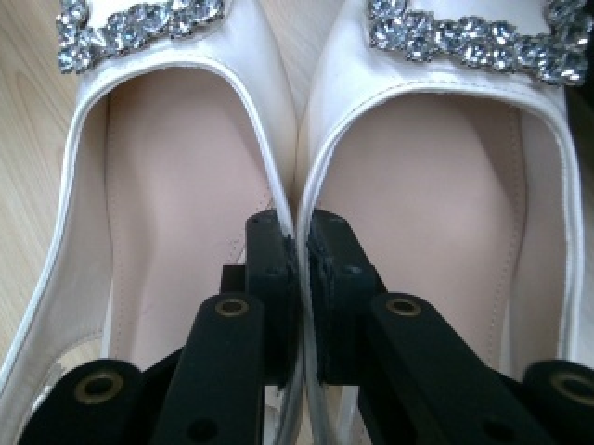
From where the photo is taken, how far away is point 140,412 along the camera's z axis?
2.10 inches

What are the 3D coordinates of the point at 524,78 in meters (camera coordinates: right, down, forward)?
(0.055, -0.035, 0.103)

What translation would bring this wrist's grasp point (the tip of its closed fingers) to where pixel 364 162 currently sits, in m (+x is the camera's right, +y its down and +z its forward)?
(0.025, -0.028, 0.032)

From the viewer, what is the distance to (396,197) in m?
0.15

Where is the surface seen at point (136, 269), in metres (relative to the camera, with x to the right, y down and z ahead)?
(-0.062, 0.018, 0.150)

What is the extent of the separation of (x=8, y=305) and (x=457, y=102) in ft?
0.83

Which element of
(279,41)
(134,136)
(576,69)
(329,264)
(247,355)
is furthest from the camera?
(279,41)

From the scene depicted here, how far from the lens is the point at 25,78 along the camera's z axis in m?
0.23

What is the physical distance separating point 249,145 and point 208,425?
110mm

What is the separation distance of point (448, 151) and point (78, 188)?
12.0cm

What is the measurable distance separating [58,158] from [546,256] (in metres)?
0.24

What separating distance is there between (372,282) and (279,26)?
176mm

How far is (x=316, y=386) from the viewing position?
0.08 m

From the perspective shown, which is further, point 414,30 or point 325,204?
point 325,204

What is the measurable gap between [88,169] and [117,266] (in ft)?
0.14

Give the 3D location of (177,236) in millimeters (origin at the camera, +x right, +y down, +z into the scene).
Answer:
(-46, 5, 151)

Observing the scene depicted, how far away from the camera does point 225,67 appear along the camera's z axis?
4.03 inches

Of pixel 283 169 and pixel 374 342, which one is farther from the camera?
pixel 283 169

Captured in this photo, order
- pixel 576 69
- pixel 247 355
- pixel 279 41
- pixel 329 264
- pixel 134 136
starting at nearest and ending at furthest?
pixel 247 355 → pixel 329 264 → pixel 576 69 → pixel 134 136 → pixel 279 41

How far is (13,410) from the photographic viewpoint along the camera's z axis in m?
0.08

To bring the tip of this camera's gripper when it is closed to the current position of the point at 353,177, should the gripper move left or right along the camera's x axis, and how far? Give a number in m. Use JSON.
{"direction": "right", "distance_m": 0.021}

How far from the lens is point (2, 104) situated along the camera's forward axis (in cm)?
23.0

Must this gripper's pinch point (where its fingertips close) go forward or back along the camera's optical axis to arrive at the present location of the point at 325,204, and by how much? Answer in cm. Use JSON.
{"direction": "forward", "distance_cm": 3.6}

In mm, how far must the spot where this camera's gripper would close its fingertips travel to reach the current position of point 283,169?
24

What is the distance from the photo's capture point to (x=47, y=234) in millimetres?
220

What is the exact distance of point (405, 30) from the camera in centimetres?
9.8

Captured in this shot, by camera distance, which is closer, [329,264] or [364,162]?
[329,264]
